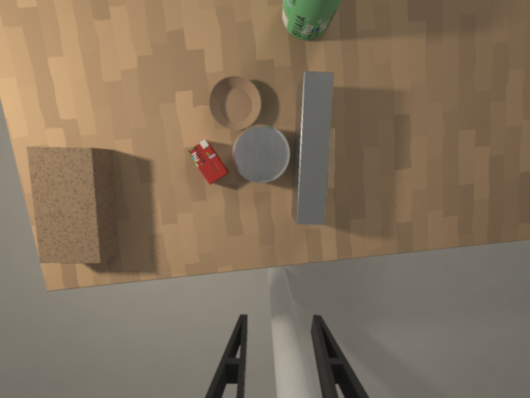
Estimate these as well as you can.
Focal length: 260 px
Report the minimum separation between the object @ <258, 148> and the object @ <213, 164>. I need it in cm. 1.5 centimeters
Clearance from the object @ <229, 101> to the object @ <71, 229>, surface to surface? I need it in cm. 16.6 centimeters
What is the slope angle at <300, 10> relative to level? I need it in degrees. 90°
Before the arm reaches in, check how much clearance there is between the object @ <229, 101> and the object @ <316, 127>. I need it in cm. 5.4 centimeters
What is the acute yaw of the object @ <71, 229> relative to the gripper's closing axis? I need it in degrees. 90°
